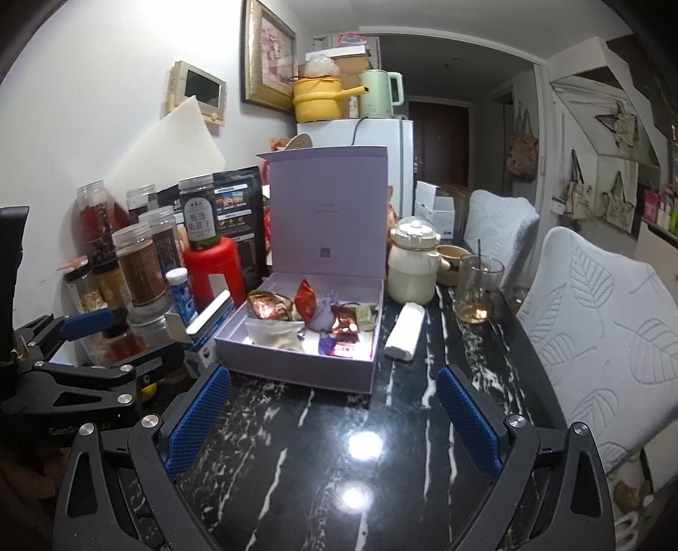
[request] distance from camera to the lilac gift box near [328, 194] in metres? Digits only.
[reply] 0.437
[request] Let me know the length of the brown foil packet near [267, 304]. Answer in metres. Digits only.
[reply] 0.071
